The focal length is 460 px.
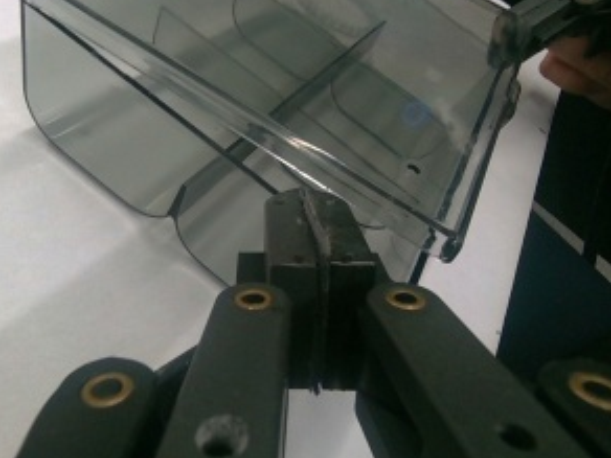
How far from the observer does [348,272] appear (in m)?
0.08

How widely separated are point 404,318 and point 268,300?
2.1 cm

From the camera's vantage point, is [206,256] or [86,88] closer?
[86,88]

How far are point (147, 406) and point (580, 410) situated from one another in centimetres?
5.2

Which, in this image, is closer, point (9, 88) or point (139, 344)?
point (139, 344)

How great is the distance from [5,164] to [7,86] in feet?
0.12

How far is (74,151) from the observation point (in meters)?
0.14

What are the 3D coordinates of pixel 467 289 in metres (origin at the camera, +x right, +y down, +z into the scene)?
(0.065, 0.025, 0.194)

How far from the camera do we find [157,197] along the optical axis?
0.14m

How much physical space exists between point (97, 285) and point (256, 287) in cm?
6.6

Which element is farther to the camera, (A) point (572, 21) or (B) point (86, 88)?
(A) point (572, 21)

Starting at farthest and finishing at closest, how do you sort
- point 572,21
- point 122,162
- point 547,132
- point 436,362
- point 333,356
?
1. point 547,132
2. point 572,21
3. point 122,162
4. point 333,356
5. point 436,362

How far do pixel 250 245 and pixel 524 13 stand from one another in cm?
20.7

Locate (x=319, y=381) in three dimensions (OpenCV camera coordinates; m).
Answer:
(0.002, 0.028, 0.084)

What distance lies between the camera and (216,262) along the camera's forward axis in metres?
0.14

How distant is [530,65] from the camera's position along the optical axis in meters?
0.40

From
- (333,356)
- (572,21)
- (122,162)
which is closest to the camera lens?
(333,356)

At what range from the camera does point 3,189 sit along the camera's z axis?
0.12 m

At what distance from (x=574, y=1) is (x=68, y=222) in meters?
0.26

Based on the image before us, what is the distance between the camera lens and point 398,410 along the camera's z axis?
69 mm

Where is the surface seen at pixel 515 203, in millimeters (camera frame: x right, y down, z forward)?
(110, -13, 253)

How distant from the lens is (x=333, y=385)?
8.5 centimetres

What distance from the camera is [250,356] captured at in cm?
6.1
